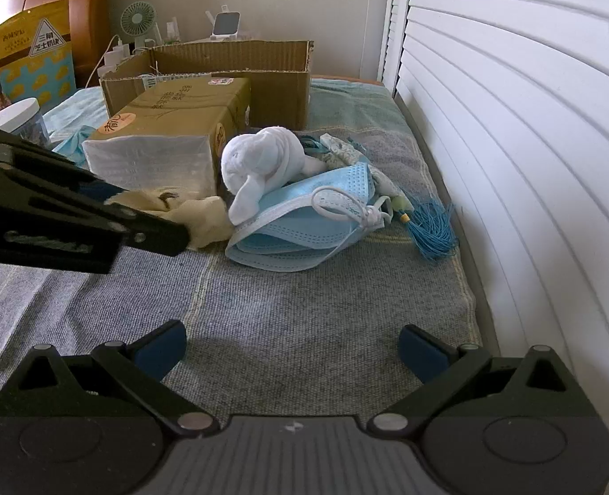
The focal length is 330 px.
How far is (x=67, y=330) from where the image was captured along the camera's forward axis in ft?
0.469

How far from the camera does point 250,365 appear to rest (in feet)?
0.461

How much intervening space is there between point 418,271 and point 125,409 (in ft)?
0.550

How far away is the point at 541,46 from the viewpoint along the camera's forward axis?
4.67 inches

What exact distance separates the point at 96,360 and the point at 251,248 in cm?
11.5

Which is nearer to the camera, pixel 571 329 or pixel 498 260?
pixel 571 329

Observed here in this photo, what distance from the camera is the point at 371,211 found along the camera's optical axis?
0.159 m

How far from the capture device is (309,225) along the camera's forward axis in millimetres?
164

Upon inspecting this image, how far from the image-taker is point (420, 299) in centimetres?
17.1

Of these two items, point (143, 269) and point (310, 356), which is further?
point (143, 269)

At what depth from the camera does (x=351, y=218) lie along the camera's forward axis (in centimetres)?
15.6

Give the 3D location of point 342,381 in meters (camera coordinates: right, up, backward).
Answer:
(0.017, -0.058, -0.137)

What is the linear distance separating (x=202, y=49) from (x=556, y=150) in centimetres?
41.4

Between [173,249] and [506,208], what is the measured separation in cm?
19.0

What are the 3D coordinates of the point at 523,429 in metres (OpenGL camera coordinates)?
(0.043, -0.035, -0.046)

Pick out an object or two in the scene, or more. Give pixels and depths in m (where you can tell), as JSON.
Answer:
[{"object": "blue tassel", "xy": [430, 229], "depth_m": 0.208}, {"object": "cloth", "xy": [203, 215], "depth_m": 0.180}, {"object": "jar", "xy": [21, 120]}]

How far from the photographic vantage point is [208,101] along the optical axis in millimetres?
216

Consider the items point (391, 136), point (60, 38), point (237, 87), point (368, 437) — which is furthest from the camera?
point (60, 38)
